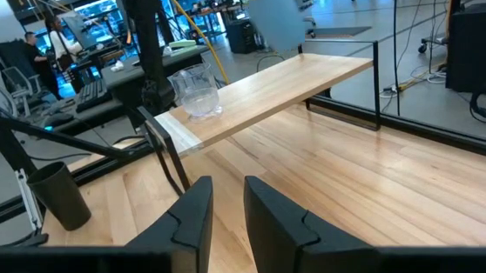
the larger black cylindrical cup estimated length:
14.3 cm
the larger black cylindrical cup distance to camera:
52.7 cm
